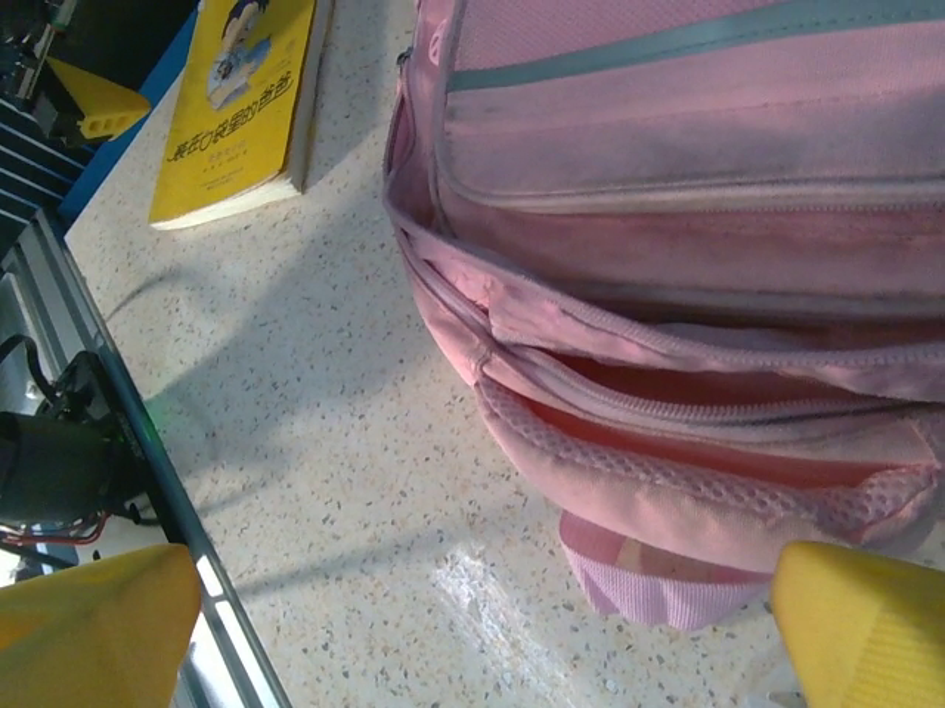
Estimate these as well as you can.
Would the yellow book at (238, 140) sit on the right once the photo is rotated through 180 degrees?
[1] yes
[2] no
[1]
Turn this photo upside down. Is the gripper then to the right or left of the yellow book?
[1] right
[2] left
[2]
